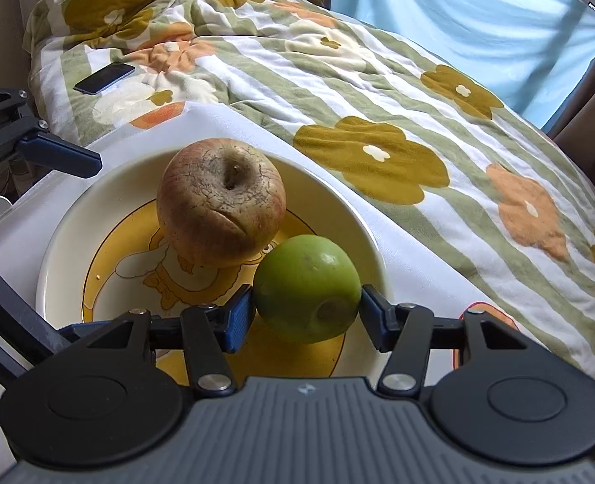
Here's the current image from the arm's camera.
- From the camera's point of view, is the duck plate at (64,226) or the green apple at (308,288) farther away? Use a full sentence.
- Of the green apple at (308,288) and the duck plate at (64,226), the more remote from the camera is the duck plate.
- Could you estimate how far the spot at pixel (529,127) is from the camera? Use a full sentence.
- The spot at pixel (529,127) is at a depth of 78.4 cm.
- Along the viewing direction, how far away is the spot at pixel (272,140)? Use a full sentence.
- Along the camera's viewing axis, the spot at pixel (272,140) is 28.4 cm out.
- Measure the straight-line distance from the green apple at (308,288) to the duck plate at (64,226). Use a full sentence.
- Between the green apple at (308,288) and the duck plate at (64,226), the distance is 14.8 cm.
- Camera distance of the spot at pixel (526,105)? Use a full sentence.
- From where the picture was taken, the spot at pixel (526,105) is about 101.9 cm away.
